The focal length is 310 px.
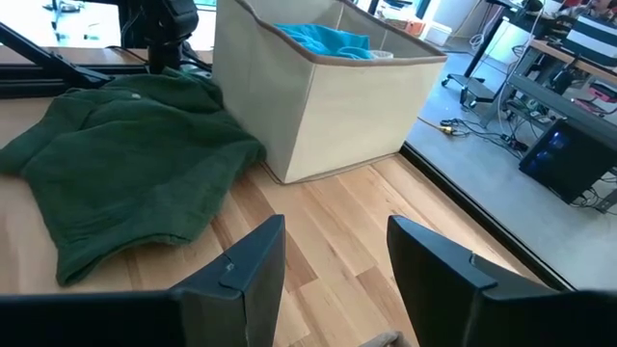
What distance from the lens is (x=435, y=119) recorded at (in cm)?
300.1

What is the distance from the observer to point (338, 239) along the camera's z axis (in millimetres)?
433

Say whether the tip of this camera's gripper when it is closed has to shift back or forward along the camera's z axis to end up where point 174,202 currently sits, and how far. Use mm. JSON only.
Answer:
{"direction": "forward", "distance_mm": 237}

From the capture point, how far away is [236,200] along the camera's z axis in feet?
1.450

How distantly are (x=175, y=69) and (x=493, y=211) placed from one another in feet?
7.186

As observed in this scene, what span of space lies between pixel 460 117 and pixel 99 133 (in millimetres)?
3356

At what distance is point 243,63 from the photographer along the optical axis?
1.595ft

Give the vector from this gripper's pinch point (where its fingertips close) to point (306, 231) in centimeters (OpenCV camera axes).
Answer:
(-1.9, 6.0, 32.0)

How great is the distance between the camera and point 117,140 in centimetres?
42.0

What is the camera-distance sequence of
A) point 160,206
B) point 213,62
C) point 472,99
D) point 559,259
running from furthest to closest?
point 472,99, point 559,259, point 213,62, point 160,206

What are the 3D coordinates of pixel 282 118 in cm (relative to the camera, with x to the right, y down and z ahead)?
(-4.1, -7.9, 43.4)

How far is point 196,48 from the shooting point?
744mm

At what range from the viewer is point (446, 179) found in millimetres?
588

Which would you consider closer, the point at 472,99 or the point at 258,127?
the point at 258,127

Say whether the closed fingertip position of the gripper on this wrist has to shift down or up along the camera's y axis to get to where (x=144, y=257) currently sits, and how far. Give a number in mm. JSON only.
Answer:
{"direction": "down", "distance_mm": 73}

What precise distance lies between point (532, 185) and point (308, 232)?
277.5cm

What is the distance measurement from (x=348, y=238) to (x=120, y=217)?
0.287 meters

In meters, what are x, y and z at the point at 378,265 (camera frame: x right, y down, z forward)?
(0.088, 0.121, 0.418)

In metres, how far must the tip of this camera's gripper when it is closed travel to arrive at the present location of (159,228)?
0.275

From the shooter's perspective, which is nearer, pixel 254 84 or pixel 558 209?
pixel 254 84

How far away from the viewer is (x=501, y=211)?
214.9 centimetres

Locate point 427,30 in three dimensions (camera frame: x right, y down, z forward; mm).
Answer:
(1802, -2266, 4865)

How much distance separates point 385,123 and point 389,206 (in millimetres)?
142

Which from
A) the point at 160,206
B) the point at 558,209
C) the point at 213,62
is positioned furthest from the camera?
the point at 558,209

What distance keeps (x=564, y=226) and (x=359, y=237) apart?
8.195ft

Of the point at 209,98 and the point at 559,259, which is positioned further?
the point at 559,259

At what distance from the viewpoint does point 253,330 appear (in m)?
0.064
